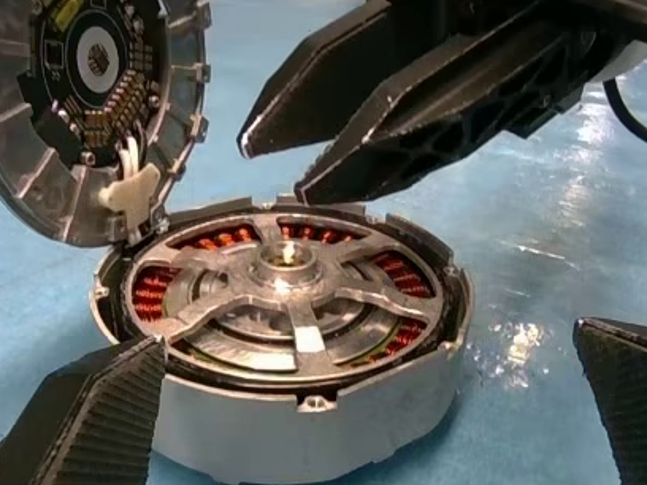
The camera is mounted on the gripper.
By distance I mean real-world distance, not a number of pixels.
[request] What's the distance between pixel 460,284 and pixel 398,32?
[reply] 70 mm.
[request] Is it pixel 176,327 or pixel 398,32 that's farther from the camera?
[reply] Pixel 398,32.
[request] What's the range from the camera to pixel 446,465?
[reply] 145 mm.
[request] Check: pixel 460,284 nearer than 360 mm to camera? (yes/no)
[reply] Yes.
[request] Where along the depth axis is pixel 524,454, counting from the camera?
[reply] 149 mm.
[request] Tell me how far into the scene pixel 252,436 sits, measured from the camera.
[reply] 119 mm.
